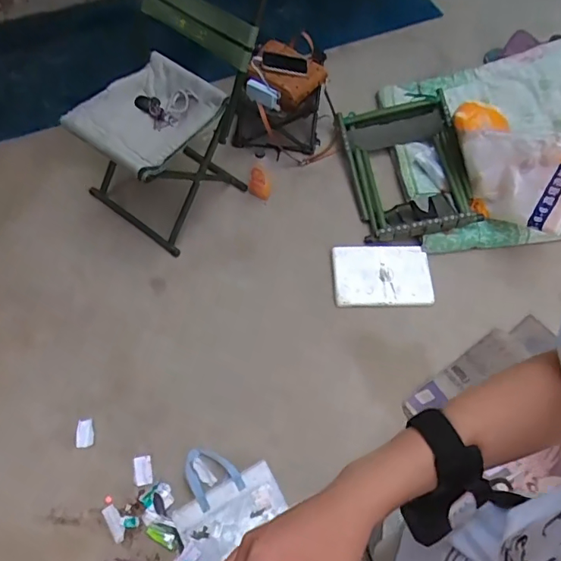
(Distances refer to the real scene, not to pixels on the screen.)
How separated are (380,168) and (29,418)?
48.73 inches

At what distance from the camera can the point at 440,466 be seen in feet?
1.18

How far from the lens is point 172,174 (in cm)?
131.9

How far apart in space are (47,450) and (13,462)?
0.08m

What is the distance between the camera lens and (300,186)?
1.56m

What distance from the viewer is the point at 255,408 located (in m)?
1.35

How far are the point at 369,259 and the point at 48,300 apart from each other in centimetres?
91.2

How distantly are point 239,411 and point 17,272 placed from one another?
69.2 cm

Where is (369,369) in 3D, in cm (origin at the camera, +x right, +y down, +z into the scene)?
(26.8, 26.8, 149.8)

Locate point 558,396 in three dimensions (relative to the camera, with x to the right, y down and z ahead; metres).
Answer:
(0.198, 0.083, 0.356)

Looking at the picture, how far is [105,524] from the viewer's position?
3.861 feet

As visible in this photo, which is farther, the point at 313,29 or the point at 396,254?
the point at 313,29

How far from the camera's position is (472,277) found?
1556 millimetres

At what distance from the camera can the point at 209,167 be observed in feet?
5.23

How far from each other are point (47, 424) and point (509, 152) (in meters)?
1.42

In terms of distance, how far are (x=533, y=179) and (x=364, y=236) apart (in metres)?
0.51

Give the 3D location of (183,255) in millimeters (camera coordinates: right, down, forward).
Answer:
(-285, -74, 1456)

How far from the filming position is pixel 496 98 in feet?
5.44

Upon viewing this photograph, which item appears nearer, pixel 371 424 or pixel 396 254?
pixel 371 424

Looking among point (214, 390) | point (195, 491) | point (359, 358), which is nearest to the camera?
point (195, 491)

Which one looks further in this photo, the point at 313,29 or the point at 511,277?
the point at 313,29

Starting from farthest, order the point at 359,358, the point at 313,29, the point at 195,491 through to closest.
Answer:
1. the point at 313,29
2. the point at 359,358
3. the point at 195,491

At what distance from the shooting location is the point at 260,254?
4.820 feet
